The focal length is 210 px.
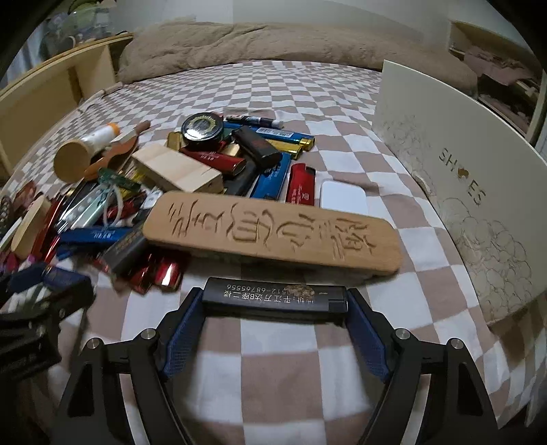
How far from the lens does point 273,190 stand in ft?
0.55

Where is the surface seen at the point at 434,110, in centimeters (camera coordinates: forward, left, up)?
(13.0, -15.1, 11.9)

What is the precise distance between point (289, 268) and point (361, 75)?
793 mm

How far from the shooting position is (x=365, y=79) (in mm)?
517

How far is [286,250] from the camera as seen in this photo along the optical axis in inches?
4.56

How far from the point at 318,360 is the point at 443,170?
7.42 inches

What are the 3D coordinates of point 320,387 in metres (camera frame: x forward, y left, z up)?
(0.082, -0.022, -0.074)

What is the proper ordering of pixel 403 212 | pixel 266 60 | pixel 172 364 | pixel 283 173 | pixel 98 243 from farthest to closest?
pixel 266 60, pixel 283 173, pixel 403 212, pixel 98 243, pixel 172 364

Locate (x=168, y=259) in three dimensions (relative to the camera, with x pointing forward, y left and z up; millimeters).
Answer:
(124, 69, -16)

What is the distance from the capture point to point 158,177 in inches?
6.32

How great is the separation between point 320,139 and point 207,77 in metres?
0.54

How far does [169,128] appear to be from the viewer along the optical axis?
0.889 feet

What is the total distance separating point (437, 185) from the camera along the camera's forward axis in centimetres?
15.5

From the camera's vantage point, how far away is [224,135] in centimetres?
22.7

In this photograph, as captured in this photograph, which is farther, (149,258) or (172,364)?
(149,258)

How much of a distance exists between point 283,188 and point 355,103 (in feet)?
1.00

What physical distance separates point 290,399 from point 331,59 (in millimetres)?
1015

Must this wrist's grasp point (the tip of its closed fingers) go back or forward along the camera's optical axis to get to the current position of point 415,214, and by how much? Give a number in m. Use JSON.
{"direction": "forward", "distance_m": 0.023}

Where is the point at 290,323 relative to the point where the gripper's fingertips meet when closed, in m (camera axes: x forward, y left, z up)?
(-0.025, -0.007, -0.010)

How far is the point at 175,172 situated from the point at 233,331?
0.13 meters

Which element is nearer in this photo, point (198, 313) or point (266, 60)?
point (198, 313)

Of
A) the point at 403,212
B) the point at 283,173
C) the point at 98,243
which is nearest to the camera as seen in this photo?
the point at 98,243

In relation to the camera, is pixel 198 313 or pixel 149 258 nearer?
pixel 198 313

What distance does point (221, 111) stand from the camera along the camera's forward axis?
0.919ft

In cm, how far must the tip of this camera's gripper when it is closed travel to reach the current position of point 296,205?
5.8

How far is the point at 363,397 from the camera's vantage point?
2.97 inches

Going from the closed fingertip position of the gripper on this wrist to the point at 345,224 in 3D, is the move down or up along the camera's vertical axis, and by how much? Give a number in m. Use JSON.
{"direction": "up", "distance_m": 0.044}
